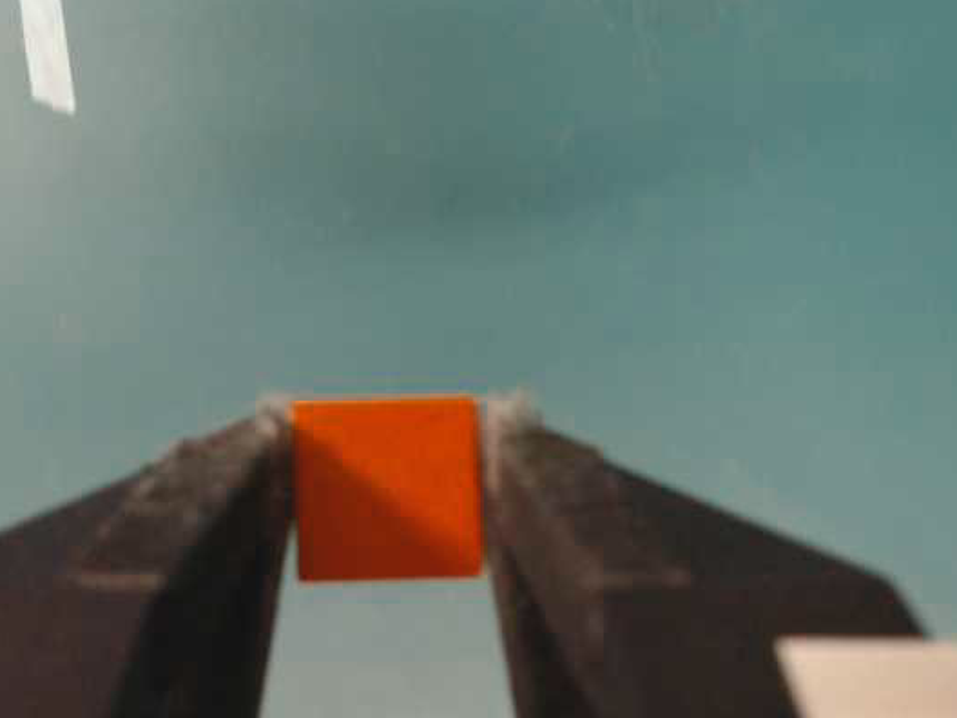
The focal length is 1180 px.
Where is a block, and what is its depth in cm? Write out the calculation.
Pixel: (386, 486)
Edges: (295, 493), (480, 485)
Span in pixels = √((480 − 295)² + (493 − 485)²) = 185 px
Real span ≈ 2.4 cm
Depth = focal length × real span ÷ span in pixels = 1180 × 2.4 ÷ 185 = 15.3 cm
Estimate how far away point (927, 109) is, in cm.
31.5
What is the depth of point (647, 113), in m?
0.318
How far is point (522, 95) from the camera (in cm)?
32.0
